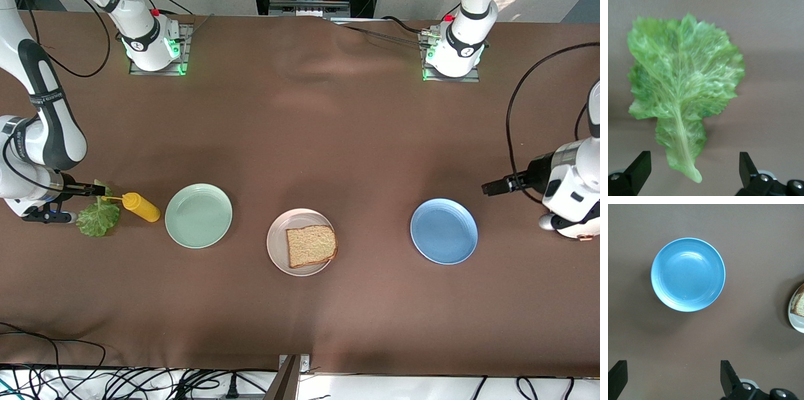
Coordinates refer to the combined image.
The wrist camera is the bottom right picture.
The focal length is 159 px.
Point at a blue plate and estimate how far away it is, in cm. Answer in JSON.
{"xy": [688, 274], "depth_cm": 44.0}
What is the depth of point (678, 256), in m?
0.420
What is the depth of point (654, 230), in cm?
40.1
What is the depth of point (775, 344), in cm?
55.1
